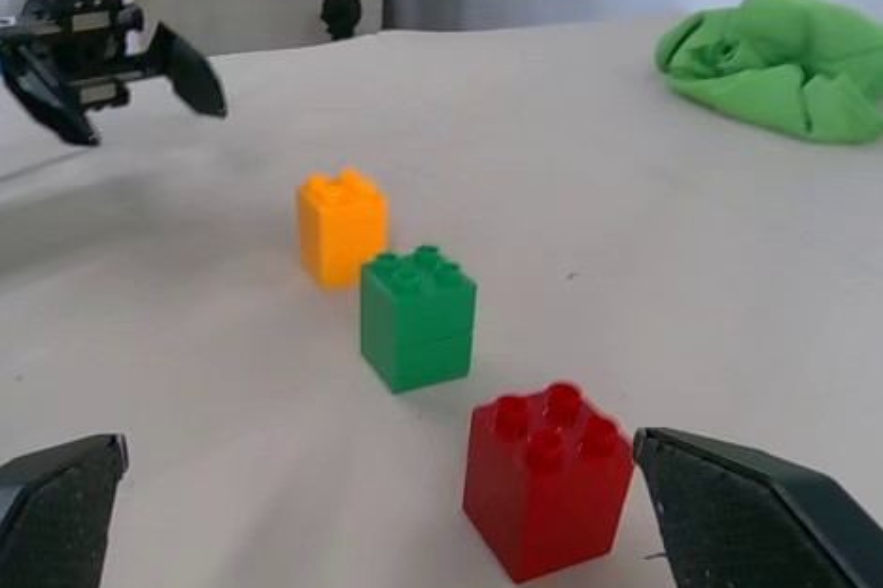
[request] If this photo were rotated a quarter turn clockwise, would the red cube at [547, 462] end up above or below the orange-yellow brick at [343, 212]?
1. below 2. above
[reply] 1
[request] In a mirrored, selfie-style preview of this shot, which way from the red cube at [547, 462] is the orange-yellow brick at [343, 212]: left or right?
1. left 2. right
[reply] 2
[request] Would a depth camera at this viewpoint give the red cube at [547, 462] a lesser depth reading than the orange-yellow brick at [343, 212]?
1. yes 2. no
[reply] 1
